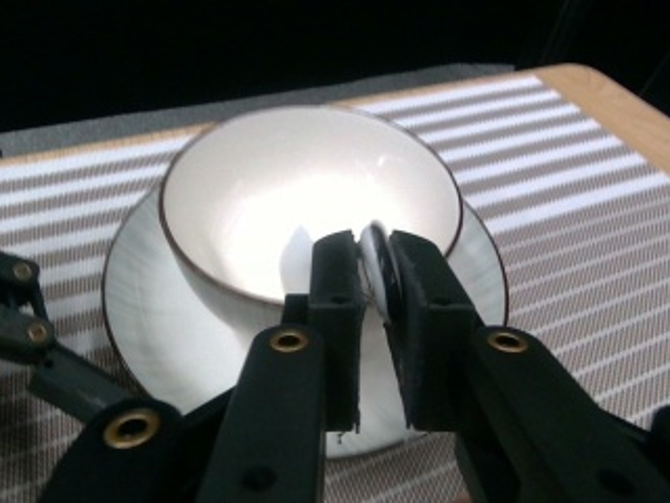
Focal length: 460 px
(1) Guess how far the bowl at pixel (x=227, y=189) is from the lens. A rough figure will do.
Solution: Looks like 21 cm.
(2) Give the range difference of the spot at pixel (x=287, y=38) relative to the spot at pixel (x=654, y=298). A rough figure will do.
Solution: The gap is 92 cm.
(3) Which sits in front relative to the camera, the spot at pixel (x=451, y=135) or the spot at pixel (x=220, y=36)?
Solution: The spot at pixel (x=451, y=135) is the nearer one.
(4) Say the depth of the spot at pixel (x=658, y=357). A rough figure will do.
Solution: The depth is 22 cm.
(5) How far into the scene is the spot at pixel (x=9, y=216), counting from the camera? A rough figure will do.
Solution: The camera is 25 cm from the spot at pixel (x=9, y=216).
